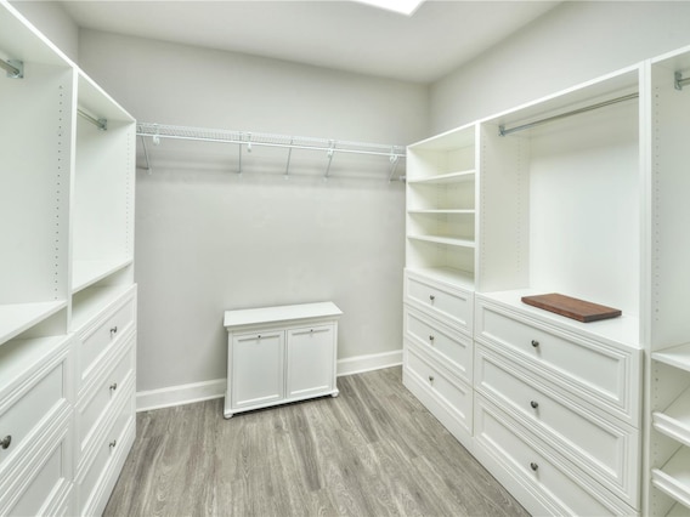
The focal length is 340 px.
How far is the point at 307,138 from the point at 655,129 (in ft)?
7.11

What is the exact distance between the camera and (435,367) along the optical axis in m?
2.38

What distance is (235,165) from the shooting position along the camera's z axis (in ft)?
8.63

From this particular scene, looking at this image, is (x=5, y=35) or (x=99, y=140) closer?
(x=5, y=35)

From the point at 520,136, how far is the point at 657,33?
28.4 inches

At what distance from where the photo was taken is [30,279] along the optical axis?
1273 millimetres

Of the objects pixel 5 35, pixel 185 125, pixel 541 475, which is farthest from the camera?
pixel 185 125

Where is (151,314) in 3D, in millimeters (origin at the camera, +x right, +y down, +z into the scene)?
(-1392, 408, 2540)

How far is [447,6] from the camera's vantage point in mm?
1977

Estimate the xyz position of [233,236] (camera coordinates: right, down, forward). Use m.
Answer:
(-0.85, -0.17, 2.67)

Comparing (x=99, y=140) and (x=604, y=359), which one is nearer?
(x=604, y=359)

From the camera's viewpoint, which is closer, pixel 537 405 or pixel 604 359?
pixel 604 359

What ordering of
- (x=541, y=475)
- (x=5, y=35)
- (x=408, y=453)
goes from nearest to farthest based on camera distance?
(x=5, y=35) < (x=541, y=475) < (x=408, y=453)

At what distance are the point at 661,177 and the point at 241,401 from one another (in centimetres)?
258

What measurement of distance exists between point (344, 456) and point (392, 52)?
2780 mm

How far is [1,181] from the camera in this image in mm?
1249

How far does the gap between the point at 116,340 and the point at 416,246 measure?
212 centimetres

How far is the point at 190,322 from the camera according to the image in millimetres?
2619

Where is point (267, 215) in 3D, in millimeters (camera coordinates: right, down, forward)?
(-603, -341, 2741)

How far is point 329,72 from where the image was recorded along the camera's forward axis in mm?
2835

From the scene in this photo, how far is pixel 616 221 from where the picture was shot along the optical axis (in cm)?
163

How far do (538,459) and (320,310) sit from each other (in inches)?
65.9

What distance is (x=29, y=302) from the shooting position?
4.17ft
